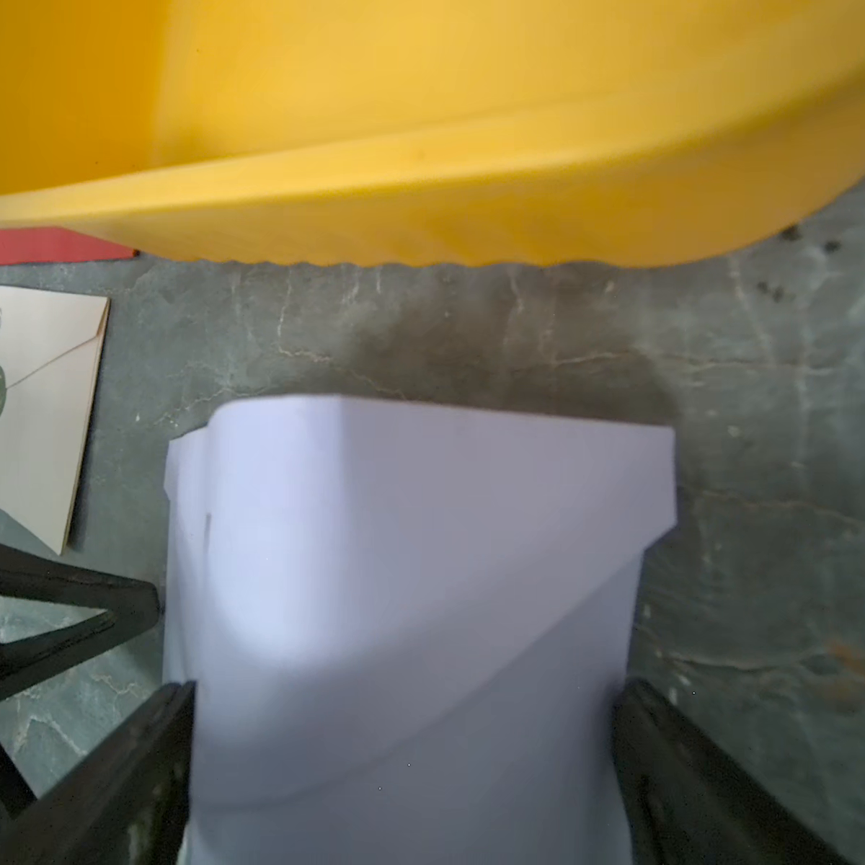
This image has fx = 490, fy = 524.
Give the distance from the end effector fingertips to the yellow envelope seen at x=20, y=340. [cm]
28.2
